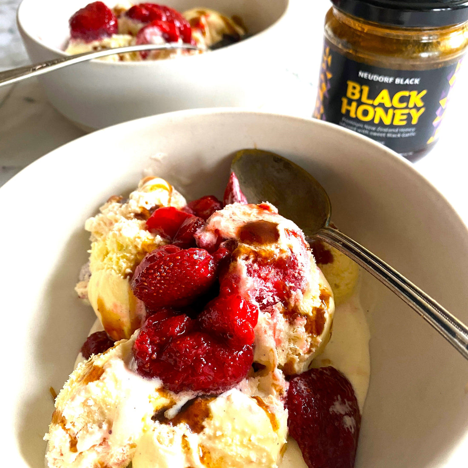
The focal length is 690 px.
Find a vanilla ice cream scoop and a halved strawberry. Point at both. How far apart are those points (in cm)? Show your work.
Vanilla ice cream scoop: pixel (123, 254), depth ≈ 27.5 cm
Halved strawberry: pixel (173, 276), depth ≈ 25.0 cm
Gap in the image plane ≈ 2.4 cm
Depth gap = 27.5 - 25.0 = 2.5 cm
Straight-line distance = sqrt(gap in the image plane^2 + depth gap^2) = sqrt(2.4^2 + 2.5^2) = 3.5 cm
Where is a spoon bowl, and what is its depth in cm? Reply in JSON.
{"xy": [281, 184], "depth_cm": 30.1}
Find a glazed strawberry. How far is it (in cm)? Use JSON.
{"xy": [189, 357], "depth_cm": 23.7}
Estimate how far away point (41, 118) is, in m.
0.386
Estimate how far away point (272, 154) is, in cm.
30.3
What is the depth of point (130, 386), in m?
0.238
